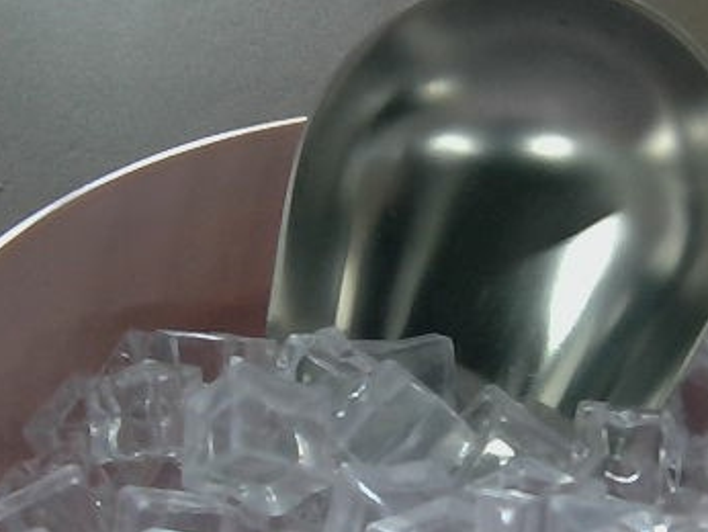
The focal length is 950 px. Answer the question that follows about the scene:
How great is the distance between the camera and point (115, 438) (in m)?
0.201

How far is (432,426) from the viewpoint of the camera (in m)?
0.184

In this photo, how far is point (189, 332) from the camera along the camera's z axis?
0.810 feet

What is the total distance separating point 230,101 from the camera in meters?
0.365

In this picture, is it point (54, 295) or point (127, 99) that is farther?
point (127, 99)

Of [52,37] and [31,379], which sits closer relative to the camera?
[31,379]

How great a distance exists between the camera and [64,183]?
33.8 centimetres

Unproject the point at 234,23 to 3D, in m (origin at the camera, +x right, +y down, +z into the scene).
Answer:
(-0.048, -0.096, 0.394)

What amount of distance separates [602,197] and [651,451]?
54 millimetres

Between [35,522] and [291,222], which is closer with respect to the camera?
[35,522]

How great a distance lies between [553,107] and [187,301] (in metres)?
0.105

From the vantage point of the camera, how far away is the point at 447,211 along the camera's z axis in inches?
8.10

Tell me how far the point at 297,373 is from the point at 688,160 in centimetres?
9.1

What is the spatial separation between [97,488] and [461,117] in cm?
10.8

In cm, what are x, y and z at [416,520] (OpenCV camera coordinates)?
(1.1, 4.5, 16.4)

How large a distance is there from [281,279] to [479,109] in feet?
0.197

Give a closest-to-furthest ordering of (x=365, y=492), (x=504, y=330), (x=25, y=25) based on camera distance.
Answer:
(x=365, y=492), (x=504, y=330), (x=25, y=25)

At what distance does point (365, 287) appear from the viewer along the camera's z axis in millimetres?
212

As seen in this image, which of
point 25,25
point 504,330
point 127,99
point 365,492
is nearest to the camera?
point 365,492

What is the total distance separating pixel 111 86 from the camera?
369 millimetres

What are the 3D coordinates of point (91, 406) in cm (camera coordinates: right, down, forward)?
(-5.8, 3.1, 21.1)

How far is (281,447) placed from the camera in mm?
183

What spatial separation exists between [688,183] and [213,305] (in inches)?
4.82
